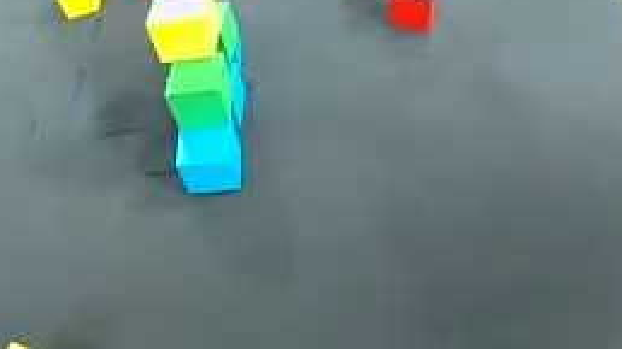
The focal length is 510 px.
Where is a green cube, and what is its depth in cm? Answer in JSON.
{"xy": [198, 92], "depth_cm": 25.3}
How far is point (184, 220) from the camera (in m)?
0.290
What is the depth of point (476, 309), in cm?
23.8
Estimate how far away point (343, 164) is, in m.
0.288
